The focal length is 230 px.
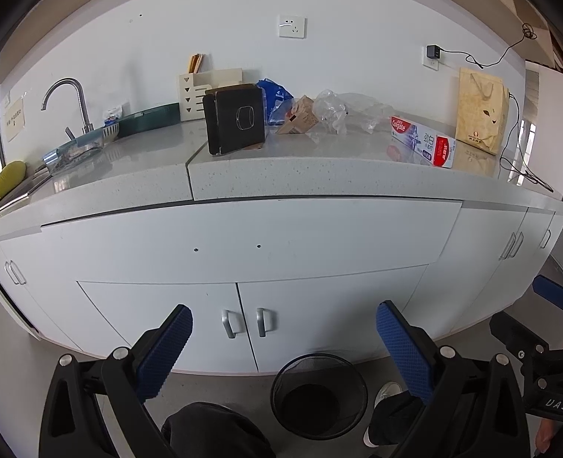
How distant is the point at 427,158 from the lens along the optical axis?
0.292m

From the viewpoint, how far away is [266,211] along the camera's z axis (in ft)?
0.963

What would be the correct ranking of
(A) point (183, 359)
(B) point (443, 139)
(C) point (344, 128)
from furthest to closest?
1. (A) point (183, 359)
2. (C) point (344, 128)
3. (B) point (443, 139)

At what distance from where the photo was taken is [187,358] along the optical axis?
0.590 meters

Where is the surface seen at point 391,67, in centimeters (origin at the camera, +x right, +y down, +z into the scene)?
(42.8, -64.5, 66.0)

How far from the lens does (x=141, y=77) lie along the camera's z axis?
60.3cm

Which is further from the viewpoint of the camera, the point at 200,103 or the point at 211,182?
the point at 200,103

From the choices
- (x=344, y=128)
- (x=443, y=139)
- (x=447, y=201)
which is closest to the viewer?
(x=443, y=139)

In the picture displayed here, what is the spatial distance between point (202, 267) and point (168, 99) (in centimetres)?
70.4

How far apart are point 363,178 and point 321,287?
0.228 metres

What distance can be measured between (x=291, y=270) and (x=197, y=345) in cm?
38.2

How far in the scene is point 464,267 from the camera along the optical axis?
0.452 meters

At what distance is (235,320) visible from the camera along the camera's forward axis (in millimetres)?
463

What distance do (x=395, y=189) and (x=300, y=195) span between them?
133 mm

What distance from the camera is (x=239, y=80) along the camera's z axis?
637mm

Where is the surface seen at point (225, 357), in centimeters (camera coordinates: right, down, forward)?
(-16.7, 37.7, 58.7)

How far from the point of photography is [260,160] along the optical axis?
9.84 inches

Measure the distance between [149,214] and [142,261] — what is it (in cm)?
10.5

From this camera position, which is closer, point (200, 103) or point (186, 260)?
point (186, 260)

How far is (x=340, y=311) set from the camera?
0.481m

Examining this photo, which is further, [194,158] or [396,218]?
[396,218]

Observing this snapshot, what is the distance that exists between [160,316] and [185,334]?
0.433 m

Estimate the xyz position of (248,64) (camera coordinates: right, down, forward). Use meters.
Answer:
(-0.118, -0.580, 0.647)
